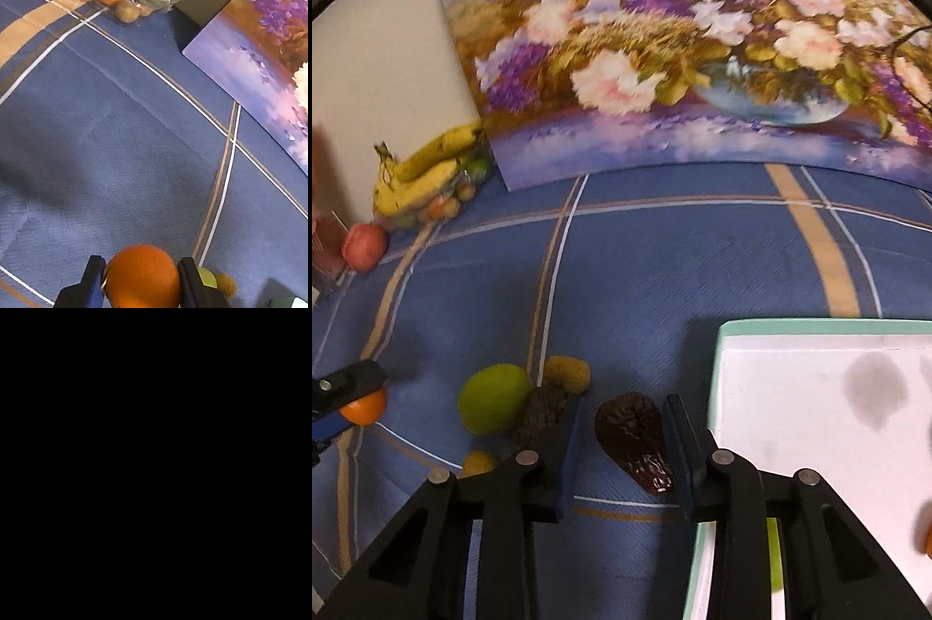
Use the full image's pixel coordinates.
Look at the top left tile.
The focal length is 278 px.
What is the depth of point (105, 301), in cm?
17.4
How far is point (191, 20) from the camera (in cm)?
34.4
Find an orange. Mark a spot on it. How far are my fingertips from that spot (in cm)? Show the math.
Where the fingertips would meet: pixel (136, 262), depth ≈ 13.1 cm
Orange: pixel (142, 292), depth ≈ 9.8 cm
Forward = object depth - fingertip depth = 9.8 - 13.1 = -3.3 cm
Right of the fingertips ≈ 0.2 cm
Down from the fingertips ≈ 0.3 cm
Straight-line distance = sqrt(forward^2 + right^2 + down^2) = sqrt((-3.3)^2 + 0.2^2 + 0.3^2) = 3.3 cm
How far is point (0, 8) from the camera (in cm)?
19.4
